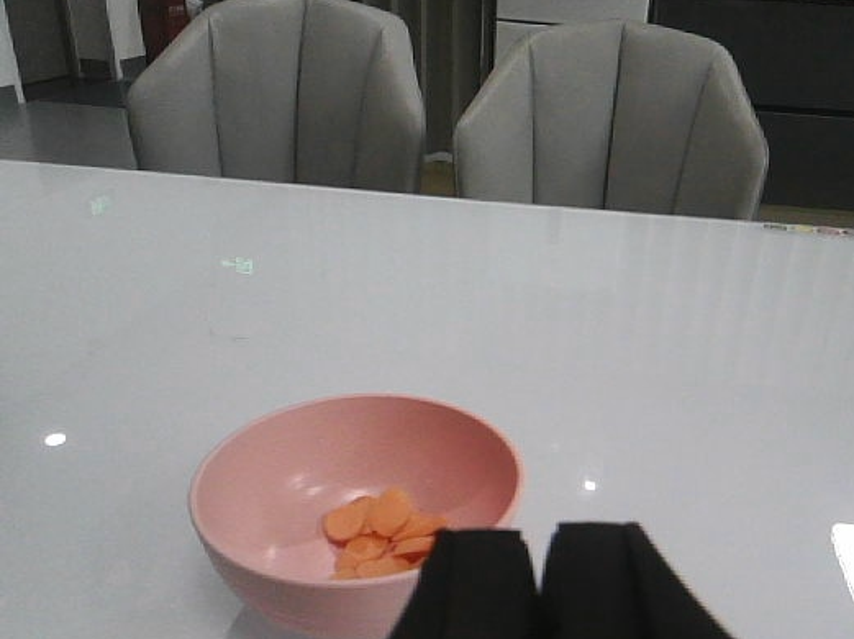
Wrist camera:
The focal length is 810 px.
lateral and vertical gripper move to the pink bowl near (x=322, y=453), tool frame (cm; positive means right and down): [-10.0, 10.3]
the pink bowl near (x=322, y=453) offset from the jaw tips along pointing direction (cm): 25.0
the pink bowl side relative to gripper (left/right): left
